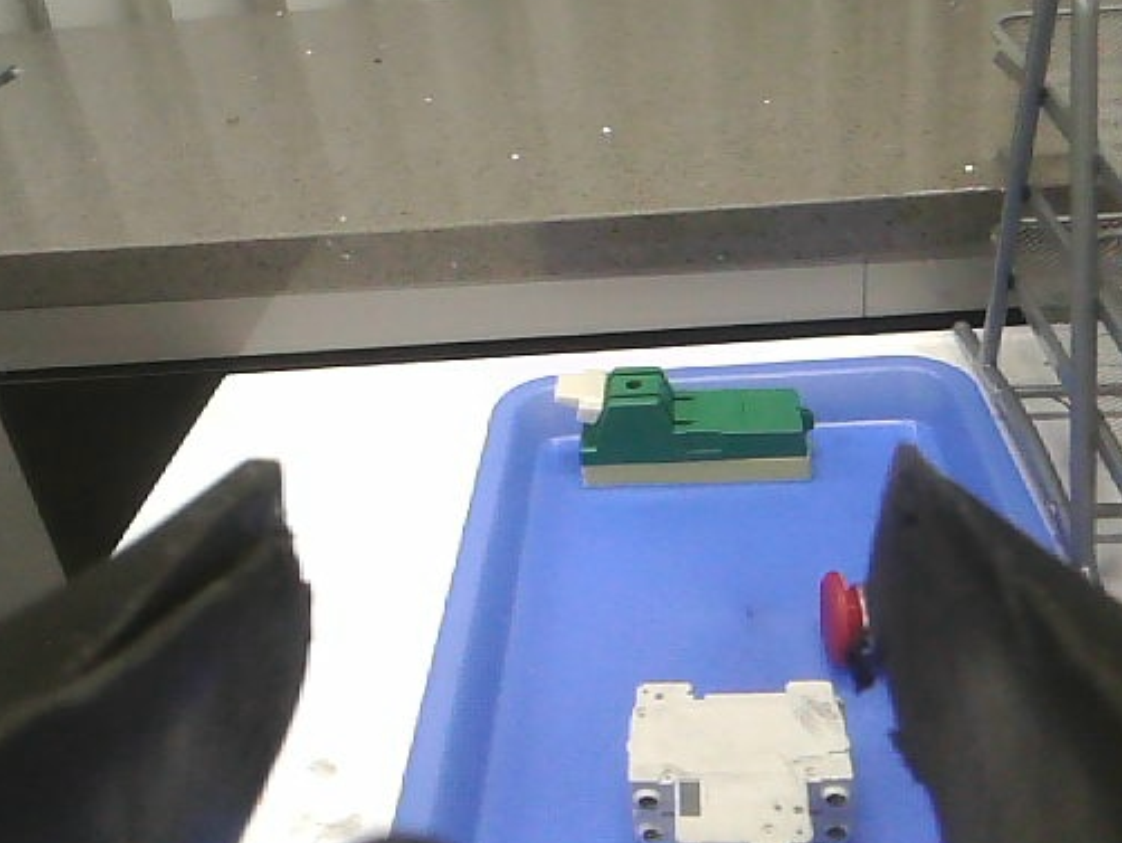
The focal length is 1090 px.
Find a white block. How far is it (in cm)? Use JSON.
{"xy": [743, 768], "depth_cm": 37.6}
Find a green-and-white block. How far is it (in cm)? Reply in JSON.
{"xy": [691, 432], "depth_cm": 56.0}
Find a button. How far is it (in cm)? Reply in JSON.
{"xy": [843, 620], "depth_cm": 44.2}
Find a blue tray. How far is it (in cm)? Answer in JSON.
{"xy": [533, 654], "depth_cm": 48.0}
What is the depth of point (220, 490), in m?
0.10
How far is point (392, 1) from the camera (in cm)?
127.2
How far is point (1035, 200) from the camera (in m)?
0.54
